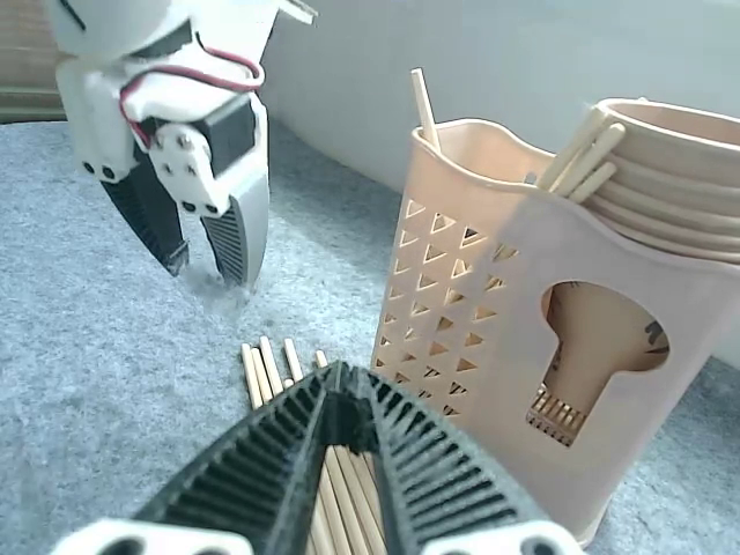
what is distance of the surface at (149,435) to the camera The depth is 0.258 m.
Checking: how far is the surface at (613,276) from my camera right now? Around 0.190 m.
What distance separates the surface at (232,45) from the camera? 0.201 m from the camera.
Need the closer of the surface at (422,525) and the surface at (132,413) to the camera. The surface at (422,525).
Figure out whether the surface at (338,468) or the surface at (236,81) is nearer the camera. The closer one is the surface at (236,81).
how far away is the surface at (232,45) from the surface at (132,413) About 0.185 m, straight-line.
